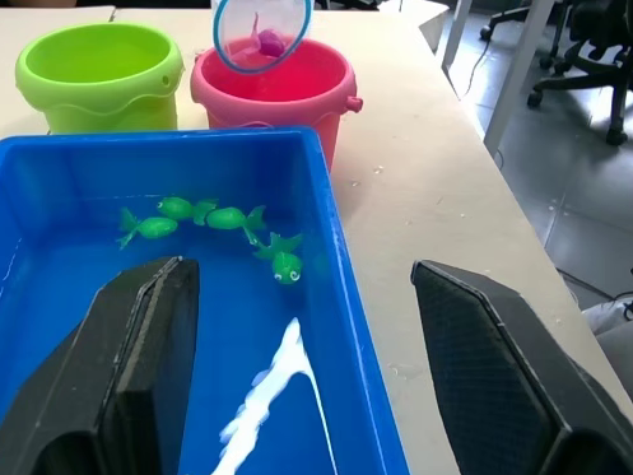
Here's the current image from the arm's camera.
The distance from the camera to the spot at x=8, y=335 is 26 cm.
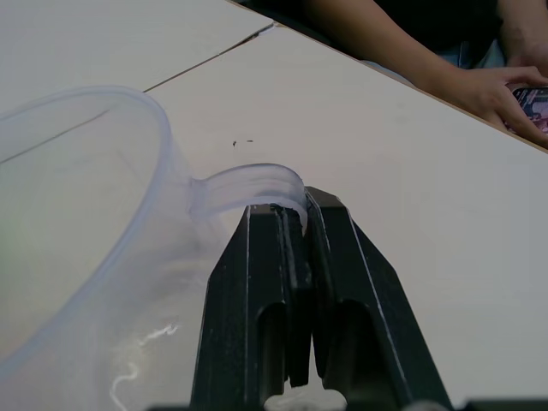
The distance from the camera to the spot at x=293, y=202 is 8 cm.
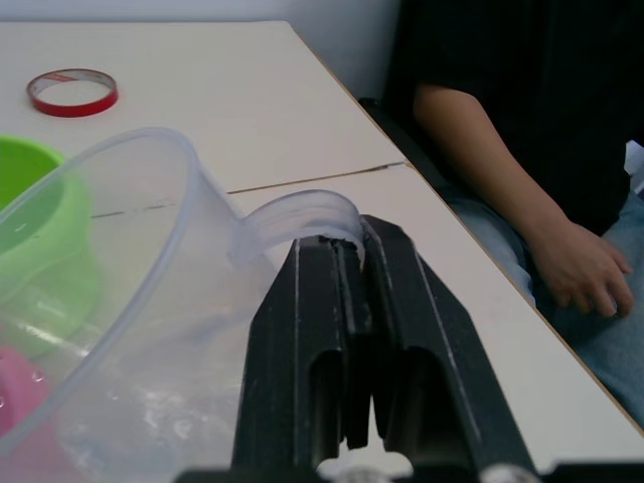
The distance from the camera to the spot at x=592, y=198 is 75 cm.
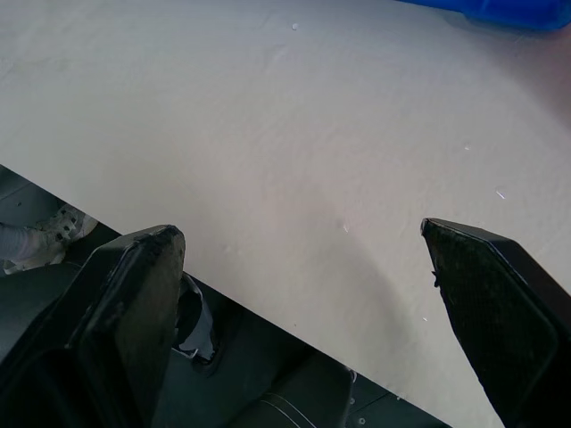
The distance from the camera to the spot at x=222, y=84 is 20 cm.
